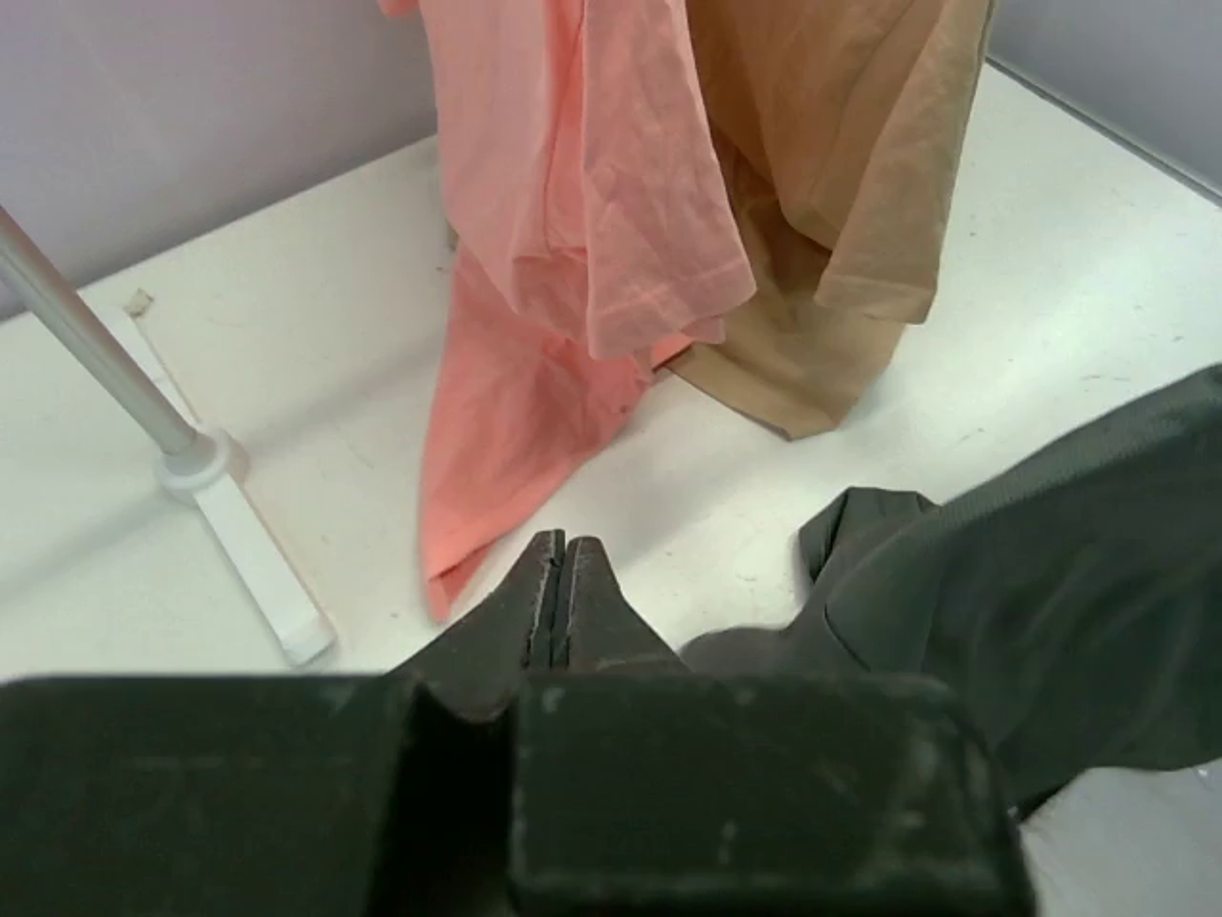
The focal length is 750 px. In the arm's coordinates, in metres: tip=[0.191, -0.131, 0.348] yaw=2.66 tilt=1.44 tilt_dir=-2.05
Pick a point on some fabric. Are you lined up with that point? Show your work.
Fabric: at (837, 104)
Spot straight below the gripper: (608, 799)
Gap right in the image ≈ 0.142 m
Gap up in the image ≈ 0.351 m
Image right, in the arm's axes = (cos(yaw), sin(yaw)) = (cos(2.66), sin(2.66)) = (-0.886, 0.463)
Image up, in the arm's axes = (-sin(yaw), cos(yaw)) = (-0.463, -0.886)
Move = gap right · image right + gap up · image up = 0.142 · (-0.886, 0.463) + 0.351 · (-0.463, -0.886) = (-0.288, -0.245) m
Target = tip + move = (0.191, -0.131) + (-0.288, -0.245) = (-0.097, -0.376) m
Length of the move = √((-0.288)² + (-0.245)²) = 0.378 m
Lined up (within 0.02 m)? 0.378 ≥ 0.02, so no
